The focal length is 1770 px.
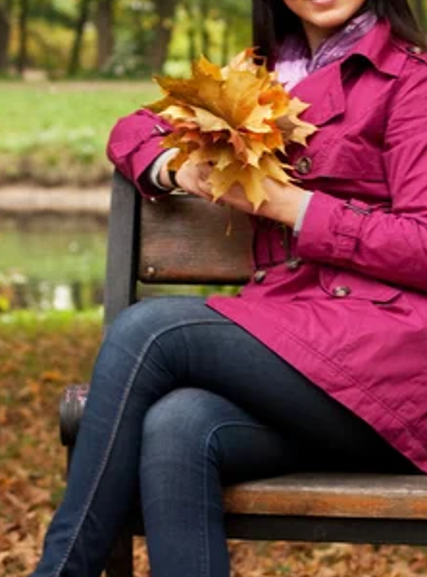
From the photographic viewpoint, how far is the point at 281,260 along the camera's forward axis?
3566 millimetres

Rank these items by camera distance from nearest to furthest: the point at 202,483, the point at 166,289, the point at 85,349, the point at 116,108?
the point at 202,483 → the point at 85,349 → the point at 166,289 → the point at 116,108

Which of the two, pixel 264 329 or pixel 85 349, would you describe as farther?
pixel 85 349

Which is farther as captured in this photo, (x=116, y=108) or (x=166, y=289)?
(x=116, y=108)

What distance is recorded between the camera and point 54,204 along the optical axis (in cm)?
2468

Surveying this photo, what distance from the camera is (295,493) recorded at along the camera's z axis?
326cm

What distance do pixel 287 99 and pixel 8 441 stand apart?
368cm

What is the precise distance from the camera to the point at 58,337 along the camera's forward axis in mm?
9543

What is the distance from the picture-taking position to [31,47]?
4711 cm

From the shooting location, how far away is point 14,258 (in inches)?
702

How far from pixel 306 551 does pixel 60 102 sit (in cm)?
2708

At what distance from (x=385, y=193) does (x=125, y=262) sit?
2.10 ft

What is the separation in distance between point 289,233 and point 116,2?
37524 millimetres

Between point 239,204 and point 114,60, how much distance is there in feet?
115

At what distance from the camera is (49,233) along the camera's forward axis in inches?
813

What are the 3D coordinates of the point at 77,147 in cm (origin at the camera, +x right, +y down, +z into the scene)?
(-201, -210, 2628)

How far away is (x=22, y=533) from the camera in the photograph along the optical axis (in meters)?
5.52

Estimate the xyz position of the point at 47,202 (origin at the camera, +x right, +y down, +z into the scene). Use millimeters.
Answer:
(-2333, -1201, 24854)

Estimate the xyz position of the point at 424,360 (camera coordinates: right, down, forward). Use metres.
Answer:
(0.40, 0.14, 3.34)

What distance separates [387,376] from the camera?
3.30 m

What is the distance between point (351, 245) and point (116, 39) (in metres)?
41.1

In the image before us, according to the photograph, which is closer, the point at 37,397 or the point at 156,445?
the point at 156,445

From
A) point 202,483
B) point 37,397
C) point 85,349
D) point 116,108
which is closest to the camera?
point 202,483
